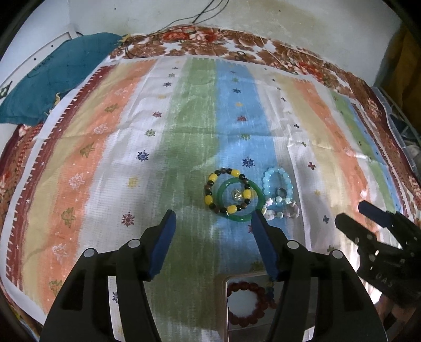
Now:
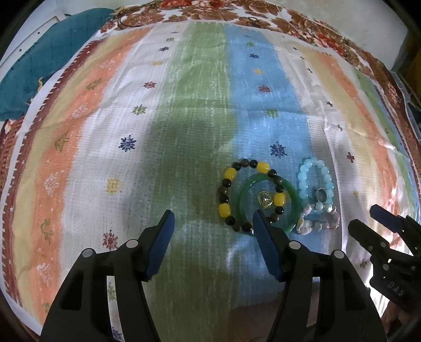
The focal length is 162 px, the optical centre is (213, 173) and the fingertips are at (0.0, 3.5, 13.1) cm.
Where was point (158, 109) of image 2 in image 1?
[164, 133]
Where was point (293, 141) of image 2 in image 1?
[260, 156]
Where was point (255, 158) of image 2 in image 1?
[230, 168]
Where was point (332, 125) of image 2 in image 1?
[295, 143]
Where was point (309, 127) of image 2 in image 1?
[274, 145]
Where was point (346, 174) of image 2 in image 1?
[307, 178]
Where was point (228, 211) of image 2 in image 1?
[211, 200]
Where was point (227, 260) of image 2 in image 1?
[210, 233]
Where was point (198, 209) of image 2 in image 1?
[191, 199]
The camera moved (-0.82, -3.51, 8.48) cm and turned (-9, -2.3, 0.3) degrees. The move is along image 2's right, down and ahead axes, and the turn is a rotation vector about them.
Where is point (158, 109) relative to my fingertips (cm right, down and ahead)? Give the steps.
Match in image 1: (164, 133)
Lens distortion: too large to triangulate
Depth: about 20.0 cm
Right of the camera: about -7.5 cm
Down from the camera: about -8.8 cm
From the fingertips = (right, down, depth) - fingertips = (-7.5, -8.8, 20.0) - (0.0, 3.5, 13.1) = (-7.5, -12.3, 6.9) cm
Would the fingertips close on that exact spot? no
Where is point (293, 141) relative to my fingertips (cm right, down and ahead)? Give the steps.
Match in image 1: (260, 156)
Lens distortion: too large to triangulate
Depth: about 19.6 cm
Right of the camera: about 10.7 cm
Down from the camera: about -4.4 cm
From the fingertips = (right, down, depth) - fingertips = (10.7, -4.4, 19.6) - (0.0, 3.5, 13.1) = (10.7, -7.9, 6.5) cm
Would the fingertips close on that exact spot? no
